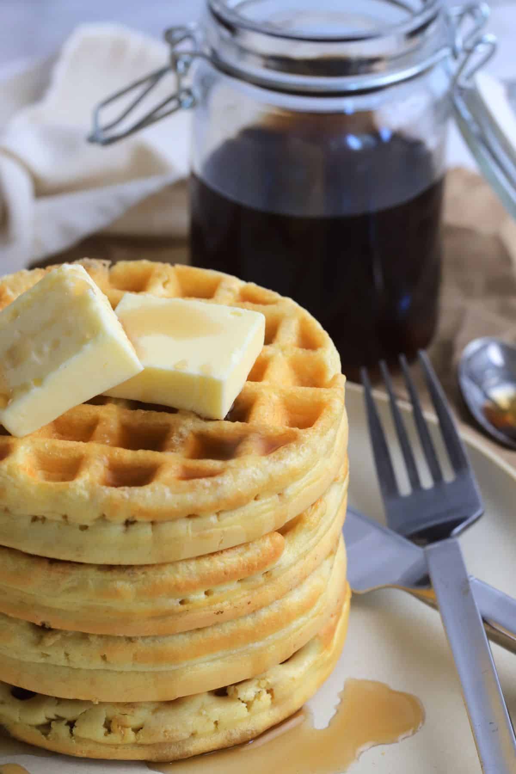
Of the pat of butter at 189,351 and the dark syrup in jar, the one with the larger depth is the dark syrup in jar.
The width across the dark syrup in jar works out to 9 cm.
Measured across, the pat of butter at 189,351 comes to 3 cm.
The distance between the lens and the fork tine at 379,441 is 46 cm.
